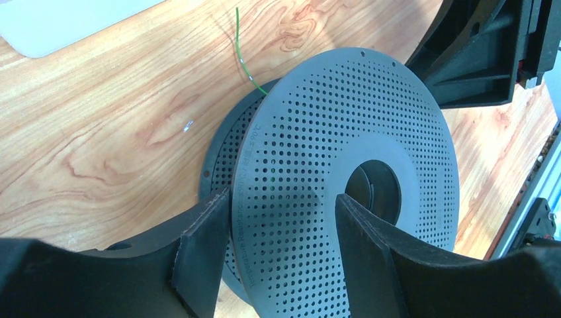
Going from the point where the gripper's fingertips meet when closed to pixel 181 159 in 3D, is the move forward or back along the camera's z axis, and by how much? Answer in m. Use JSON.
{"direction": "forward", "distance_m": 0.043}

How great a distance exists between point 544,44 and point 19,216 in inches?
13.17

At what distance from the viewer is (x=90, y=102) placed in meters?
0.168

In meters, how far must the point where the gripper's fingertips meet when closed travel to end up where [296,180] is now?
0.014

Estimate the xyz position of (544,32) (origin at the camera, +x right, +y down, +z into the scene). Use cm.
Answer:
(16.8, -8.4, 18.4)

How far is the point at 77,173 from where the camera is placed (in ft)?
0.539

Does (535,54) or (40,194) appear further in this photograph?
(535,54)

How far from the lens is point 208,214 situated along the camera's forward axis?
0.108m

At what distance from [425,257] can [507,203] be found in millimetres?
448

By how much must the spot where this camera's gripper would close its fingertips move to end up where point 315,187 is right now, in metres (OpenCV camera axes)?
(0.018, -0.004, 0.014)

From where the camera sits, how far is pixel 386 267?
74mm

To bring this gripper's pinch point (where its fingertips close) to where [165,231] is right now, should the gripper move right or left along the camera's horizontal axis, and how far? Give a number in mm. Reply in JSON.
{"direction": "left", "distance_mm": 37}

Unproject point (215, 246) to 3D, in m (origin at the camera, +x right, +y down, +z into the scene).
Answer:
(-0.029, 0.034, 0.116)

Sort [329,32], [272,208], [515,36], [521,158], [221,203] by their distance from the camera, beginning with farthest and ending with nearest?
[521,158] > [329,32] > [515,36] > [272,208] > [221,203]

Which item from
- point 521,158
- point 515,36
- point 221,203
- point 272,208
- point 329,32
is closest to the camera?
point 221,203

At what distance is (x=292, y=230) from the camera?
0.510ft

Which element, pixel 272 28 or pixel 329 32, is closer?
pixel 272 28

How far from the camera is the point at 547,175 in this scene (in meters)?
0.479

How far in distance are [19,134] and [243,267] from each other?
0.140m

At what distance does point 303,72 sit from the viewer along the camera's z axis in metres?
0.160

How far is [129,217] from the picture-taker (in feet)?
0.581

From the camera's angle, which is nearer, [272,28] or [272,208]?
[272,208]

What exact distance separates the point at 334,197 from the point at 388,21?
0.727ft

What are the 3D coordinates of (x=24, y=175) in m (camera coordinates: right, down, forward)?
(-0.142, 0.007, 0.153)

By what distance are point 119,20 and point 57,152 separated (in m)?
0.087

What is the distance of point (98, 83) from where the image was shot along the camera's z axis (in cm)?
17.0
